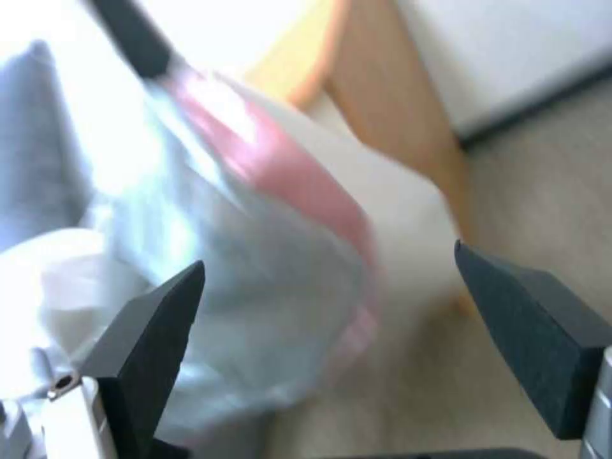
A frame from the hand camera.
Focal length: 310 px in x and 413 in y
From where the picture was taken, the spot at pixel (577,185) is about 0.52 m away.
The image puts the spot at pixel (76,78) at a depth of 0.65 m.
From the lens, the spot at pixel (65,209) is about 0.64 m away.
Relative to the camera, the spot at pixel (116,44) sits at a depth of 0.68 m.
From where the picture was taken, the spot at pixel (474,36) is about 0.58 m away.
Measured point to point, the spot at pixel (474,36) and the spot at pixel (577,185) are 0.27 m apart.
The distance between the lens and the spot at pixel (577,53) is 0.56 m.
